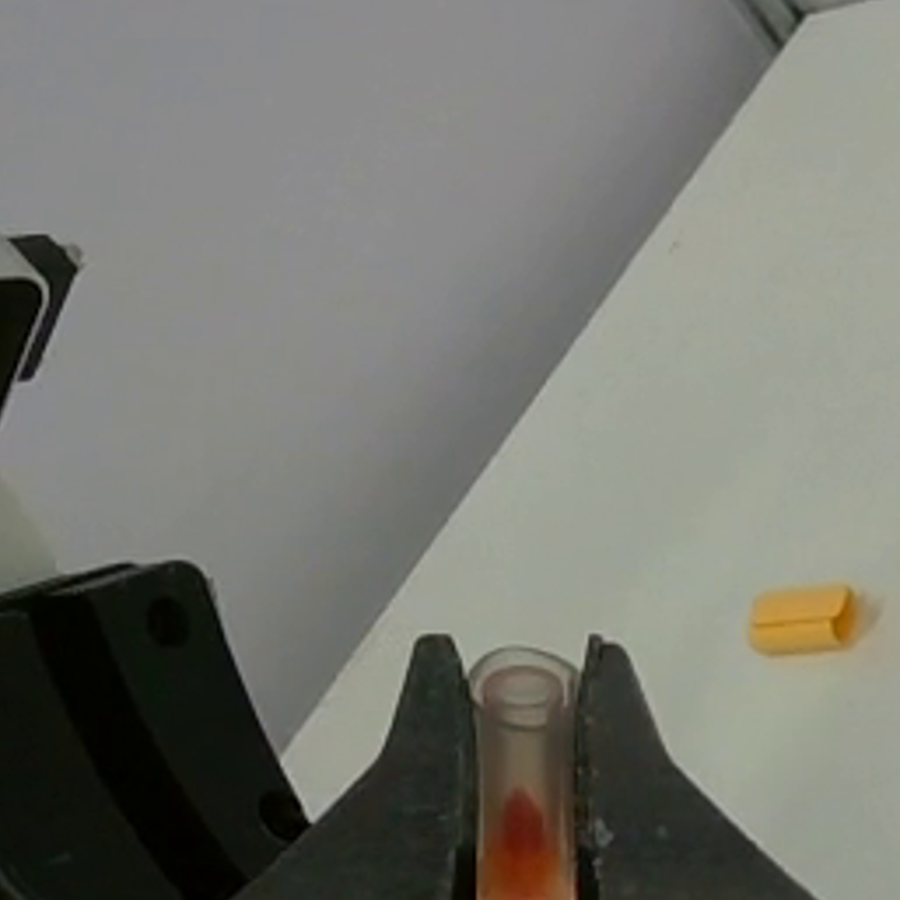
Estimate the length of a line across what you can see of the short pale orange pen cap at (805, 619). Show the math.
Physical size ≈ 4.1 cm
Endpoints: (751, 619), (859, 619)
Size in pixels = 859 - 751 = 108 px
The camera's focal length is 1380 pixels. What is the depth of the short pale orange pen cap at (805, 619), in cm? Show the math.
Depth = focal length × physical size / size in pixels = 1380 × 4.1 / 108 = 52.4 cm
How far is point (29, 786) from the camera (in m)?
0.17
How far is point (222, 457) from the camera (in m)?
0.73
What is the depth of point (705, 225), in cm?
77.2
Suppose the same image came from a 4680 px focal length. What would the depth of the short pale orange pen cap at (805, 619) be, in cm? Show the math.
Depth = focal length × physical size / size in pixels = 4680 × 4.1 / 108 = 177.7 cm
